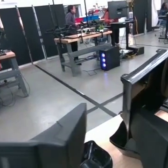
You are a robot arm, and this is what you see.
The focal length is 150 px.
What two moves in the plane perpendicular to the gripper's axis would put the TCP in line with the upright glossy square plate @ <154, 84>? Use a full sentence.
You point straight at the upright glossy square plate @ <154, 84> after moving 0.033 m right and 0.017 m up.

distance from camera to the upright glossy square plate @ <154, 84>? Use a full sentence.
The estimated depth of the upright glossy square plate @ <154, 84> from the camera is 0.113 m.

